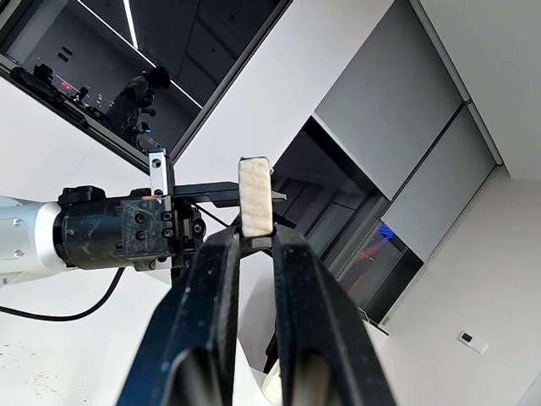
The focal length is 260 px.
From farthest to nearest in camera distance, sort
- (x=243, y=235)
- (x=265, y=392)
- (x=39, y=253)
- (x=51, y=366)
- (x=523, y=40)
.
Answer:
(x=523, y=40) → (x=265, y=392) → (x=51, y=366) → (x=39, y=253) → (x=243, y=235)

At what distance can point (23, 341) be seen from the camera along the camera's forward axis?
1.247 ft

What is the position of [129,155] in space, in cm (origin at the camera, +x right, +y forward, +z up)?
(-69.3, 134.8, 32.9)

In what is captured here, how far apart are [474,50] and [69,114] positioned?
2.254 meters

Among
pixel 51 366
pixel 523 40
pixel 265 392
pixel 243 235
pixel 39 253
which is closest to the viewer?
pixel 243 235

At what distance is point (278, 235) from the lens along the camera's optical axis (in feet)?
0.290

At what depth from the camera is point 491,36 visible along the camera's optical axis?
1.393 metres

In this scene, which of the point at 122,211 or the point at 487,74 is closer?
the point at 122,211

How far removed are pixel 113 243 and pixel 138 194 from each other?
1.47 inches

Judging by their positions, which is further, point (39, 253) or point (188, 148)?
point (188, 148)

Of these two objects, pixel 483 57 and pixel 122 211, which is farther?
pixel 483 57

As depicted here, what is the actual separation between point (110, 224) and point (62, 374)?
1.195 feet

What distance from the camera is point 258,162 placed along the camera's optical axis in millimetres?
102

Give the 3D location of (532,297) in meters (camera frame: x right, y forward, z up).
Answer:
(1.757, 1.646, -0.515)

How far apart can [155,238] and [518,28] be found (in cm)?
201.8

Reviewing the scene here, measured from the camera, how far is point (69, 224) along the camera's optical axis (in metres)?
0.173

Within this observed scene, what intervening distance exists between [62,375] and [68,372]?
0.011 m

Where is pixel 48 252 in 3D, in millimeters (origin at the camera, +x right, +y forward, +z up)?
(-144, 173, -23)

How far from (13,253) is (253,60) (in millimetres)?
1483

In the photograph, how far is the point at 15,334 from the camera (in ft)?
1.248

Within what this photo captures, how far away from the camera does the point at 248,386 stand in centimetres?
65.5

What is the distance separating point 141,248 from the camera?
17.1cm

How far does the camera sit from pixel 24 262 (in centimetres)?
17.2
